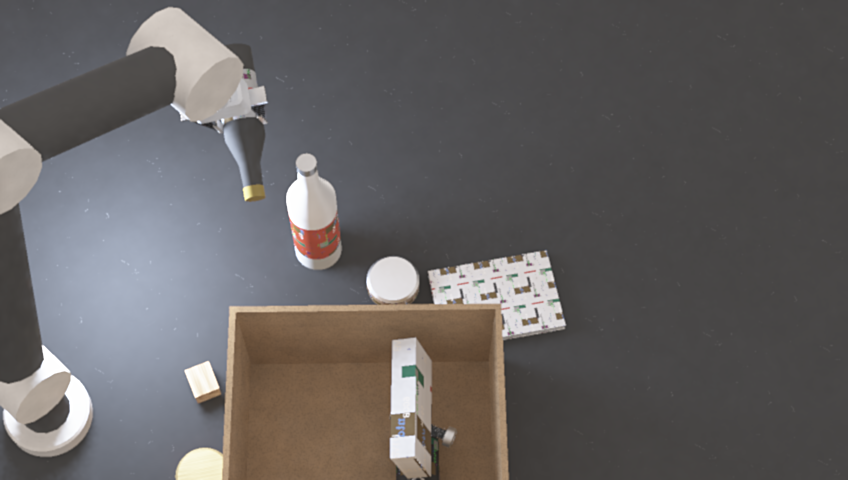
Question: Give the 3D distance separating the block at (203, 382) and the spot at (67, 462).
A) 0.8 ft
B) 1.4 ft
Answer: A

Question: I want to know how far the box at (411, 408) is from the camera.
A) 6.9 ft
B) 10.8 ft
C) 4.4 ft
Answer: A

Question: distance from camera to the bottle at (314, 216)?
A) 3.4 ft
B) 7.3 ft
C) 1.6 ft
Answer: B

